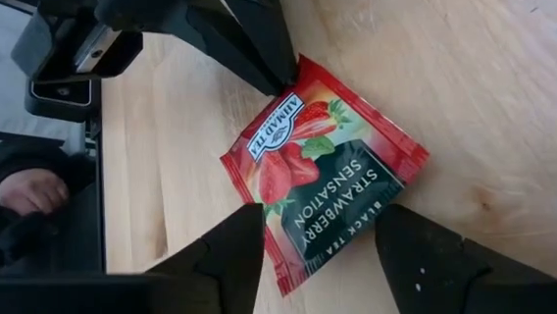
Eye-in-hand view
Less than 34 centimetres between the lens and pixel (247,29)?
Yes.

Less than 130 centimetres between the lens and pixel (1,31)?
No.

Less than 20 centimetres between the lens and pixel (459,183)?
Yes.

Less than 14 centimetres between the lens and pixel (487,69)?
Yes.

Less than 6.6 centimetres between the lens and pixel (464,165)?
No.

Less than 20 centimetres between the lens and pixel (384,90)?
Yes.

